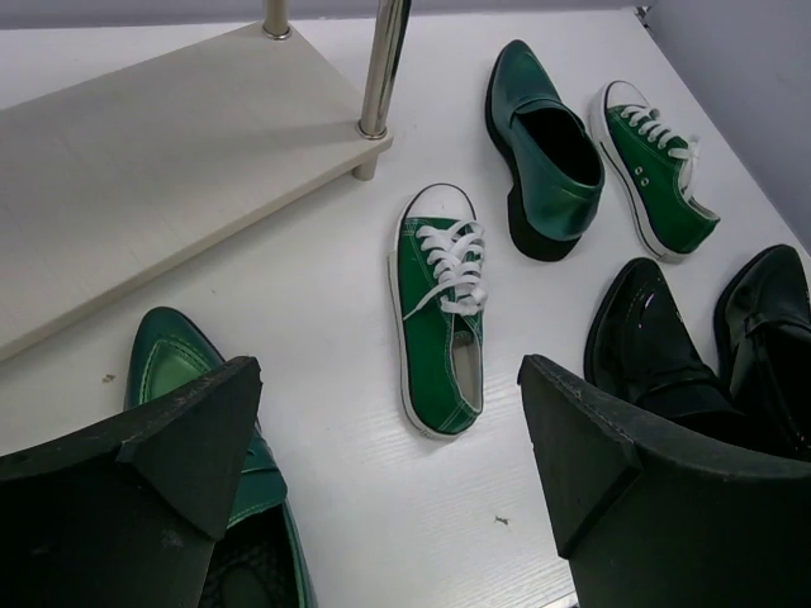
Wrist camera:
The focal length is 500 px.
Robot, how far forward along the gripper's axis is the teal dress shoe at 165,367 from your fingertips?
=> Approx. 11.6 cm
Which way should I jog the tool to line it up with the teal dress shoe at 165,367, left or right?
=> Left
